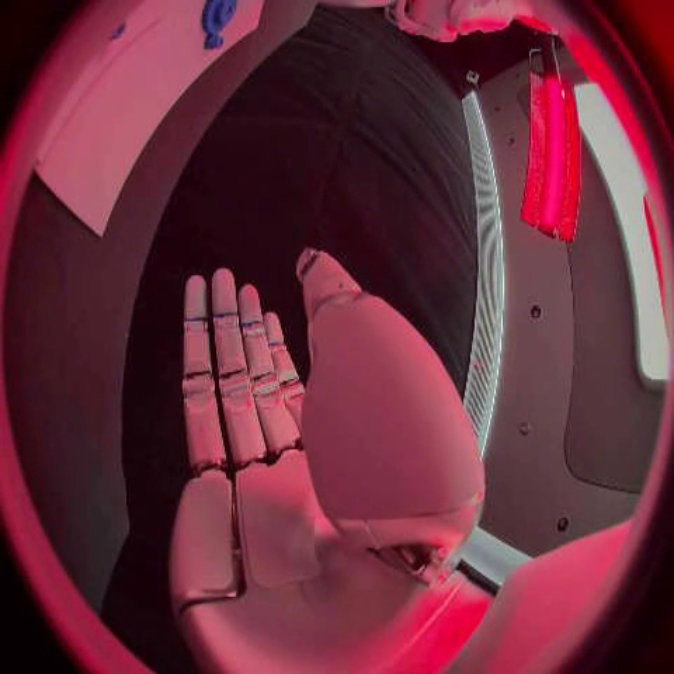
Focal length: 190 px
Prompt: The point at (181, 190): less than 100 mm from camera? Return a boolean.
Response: false

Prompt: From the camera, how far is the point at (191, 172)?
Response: Close to 0.233 m.

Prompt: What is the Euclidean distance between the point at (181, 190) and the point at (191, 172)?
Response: The distance is about 0.035 m.

